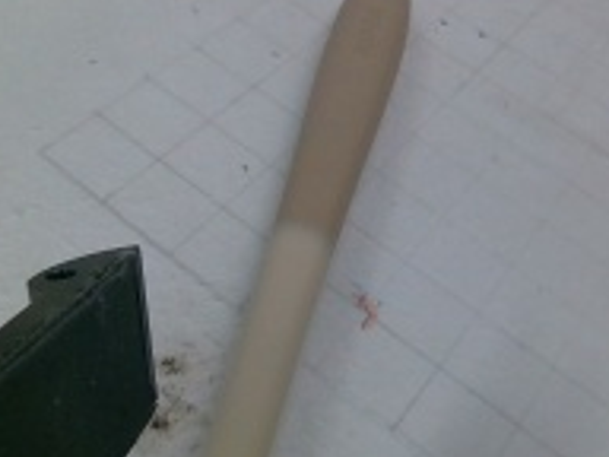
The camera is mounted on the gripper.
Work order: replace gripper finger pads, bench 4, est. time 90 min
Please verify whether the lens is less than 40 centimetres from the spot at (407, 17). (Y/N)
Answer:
Y
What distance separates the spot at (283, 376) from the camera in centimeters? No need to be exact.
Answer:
around 16 centimetres
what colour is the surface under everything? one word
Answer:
White
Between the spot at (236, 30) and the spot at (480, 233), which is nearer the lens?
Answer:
the spot at (480, 233)
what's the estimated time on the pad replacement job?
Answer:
90 min
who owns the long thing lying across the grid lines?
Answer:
Can't tell who owns it from a photo.
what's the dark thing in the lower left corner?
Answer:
probably a gripper finger
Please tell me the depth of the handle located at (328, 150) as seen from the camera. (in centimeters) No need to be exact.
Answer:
around 19 centimetres
